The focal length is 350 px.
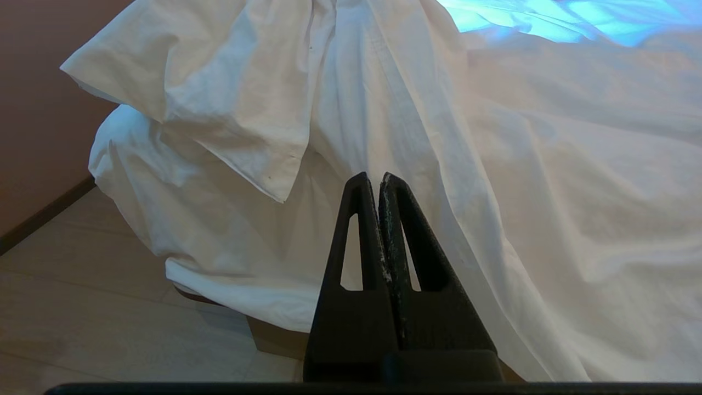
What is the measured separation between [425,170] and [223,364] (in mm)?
705

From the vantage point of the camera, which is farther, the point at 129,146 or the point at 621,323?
the point at 129,146

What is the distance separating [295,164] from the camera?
33.6 centimetres

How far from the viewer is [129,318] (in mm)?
849

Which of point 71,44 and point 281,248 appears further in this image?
point 71,44

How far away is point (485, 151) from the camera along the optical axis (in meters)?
0.282

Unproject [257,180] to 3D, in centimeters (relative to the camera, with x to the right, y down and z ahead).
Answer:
(-9.3, -1.7, 34.5)

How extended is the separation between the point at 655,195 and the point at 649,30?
1.580 ft

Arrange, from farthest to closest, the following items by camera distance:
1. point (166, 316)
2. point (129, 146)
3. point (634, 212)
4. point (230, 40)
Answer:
point (166, 316) > point (129, 146) > point (230, 40) > point (634, 212)

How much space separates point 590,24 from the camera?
2.187 ft

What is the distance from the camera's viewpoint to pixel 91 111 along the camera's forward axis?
1.198m

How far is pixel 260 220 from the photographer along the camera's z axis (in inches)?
18.72

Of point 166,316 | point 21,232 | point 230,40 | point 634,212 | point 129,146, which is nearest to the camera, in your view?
point 634,212

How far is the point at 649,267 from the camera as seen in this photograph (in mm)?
282

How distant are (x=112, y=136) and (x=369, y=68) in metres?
0.394

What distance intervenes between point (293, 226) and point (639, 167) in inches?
14.38

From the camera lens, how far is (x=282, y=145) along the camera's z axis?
33.2cm

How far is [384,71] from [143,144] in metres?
0.357

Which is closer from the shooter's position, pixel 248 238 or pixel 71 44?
pixel 248 238

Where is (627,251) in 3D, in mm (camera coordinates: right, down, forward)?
(222, 43, 282)

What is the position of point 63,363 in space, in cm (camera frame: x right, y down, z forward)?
(-63.7, 36.4, 77.0)

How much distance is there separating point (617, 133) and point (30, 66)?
1.387 metres

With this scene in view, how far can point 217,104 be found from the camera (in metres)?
0.336
